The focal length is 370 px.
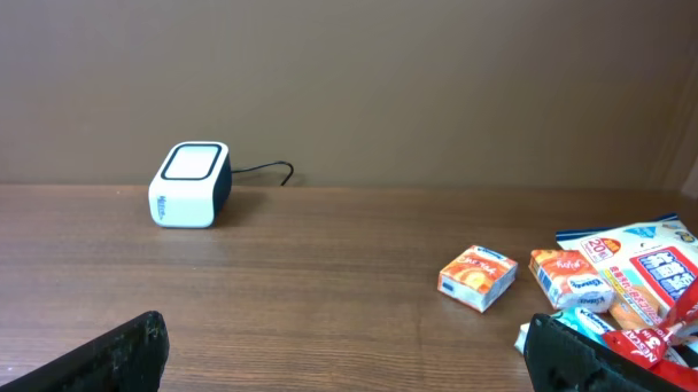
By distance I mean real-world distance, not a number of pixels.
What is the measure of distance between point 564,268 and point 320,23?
1.470 ft

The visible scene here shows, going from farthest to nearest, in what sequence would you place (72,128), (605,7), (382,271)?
1. (72,128)
2. (605,7)
3. (382,271)

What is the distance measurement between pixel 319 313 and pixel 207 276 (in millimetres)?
142

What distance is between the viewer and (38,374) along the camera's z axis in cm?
6.2

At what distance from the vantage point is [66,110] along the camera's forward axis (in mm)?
607

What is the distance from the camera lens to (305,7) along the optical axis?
0.531 m

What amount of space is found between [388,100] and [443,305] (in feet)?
1.100

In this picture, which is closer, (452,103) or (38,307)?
(38,307)

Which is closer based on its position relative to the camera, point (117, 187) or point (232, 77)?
point (232, 77)

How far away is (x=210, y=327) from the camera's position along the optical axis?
0.348m

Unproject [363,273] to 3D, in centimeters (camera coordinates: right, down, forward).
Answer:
(1.6, 8.7, 42.2)

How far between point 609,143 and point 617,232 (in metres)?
0.246

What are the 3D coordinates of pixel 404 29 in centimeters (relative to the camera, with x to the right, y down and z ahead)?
(8.1, -24.3, 53.9)

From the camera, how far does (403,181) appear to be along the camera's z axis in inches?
25.21

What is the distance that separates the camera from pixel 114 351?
0.073 meters

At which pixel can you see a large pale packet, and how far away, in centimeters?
[648,258], 37.8 centimeters

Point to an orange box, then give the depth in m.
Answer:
[478,276], 0.368 m

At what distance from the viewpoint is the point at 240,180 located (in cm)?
64.9

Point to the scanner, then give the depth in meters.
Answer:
[189, 185], 0.494 meters

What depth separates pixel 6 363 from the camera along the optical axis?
310 millimetres
